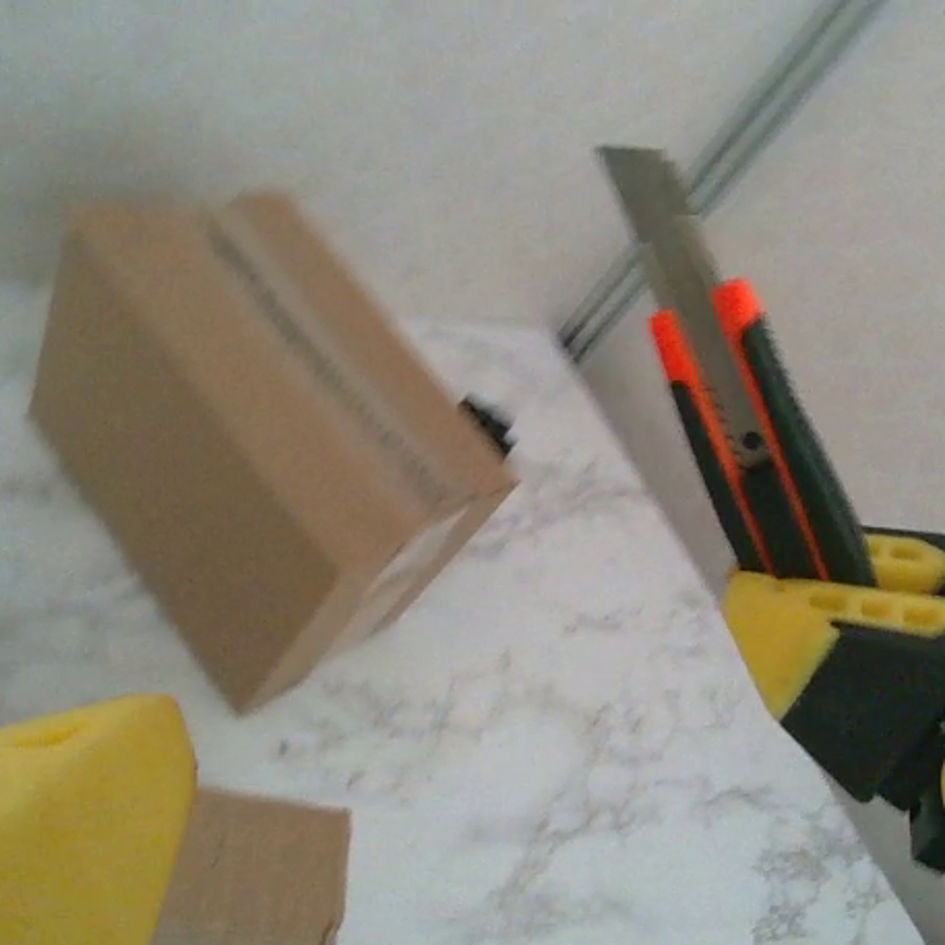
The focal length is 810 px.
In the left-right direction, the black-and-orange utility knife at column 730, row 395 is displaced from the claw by 4 centimetres to the right.
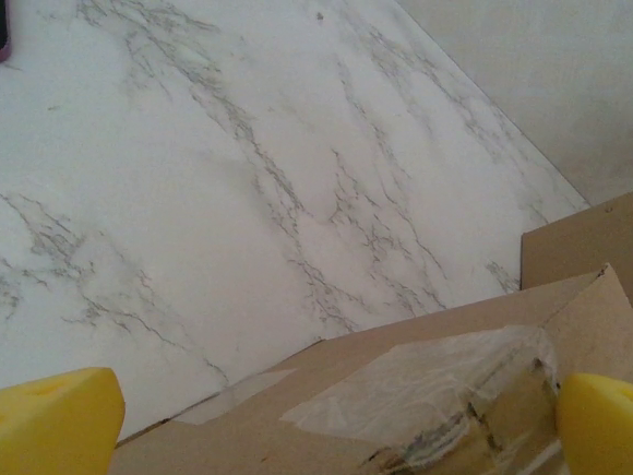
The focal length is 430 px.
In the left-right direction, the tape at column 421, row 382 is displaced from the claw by 2 centimetres to the right.
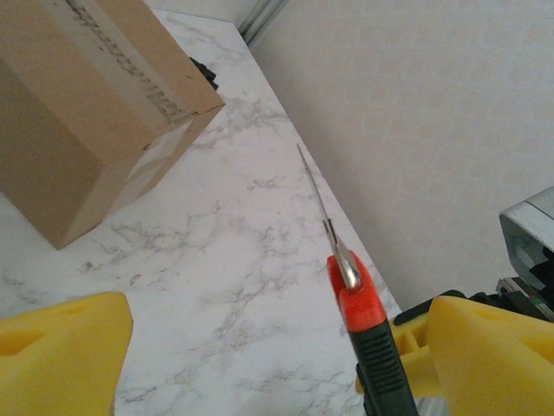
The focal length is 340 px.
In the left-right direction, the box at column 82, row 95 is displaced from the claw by 13 centimetres to the left.
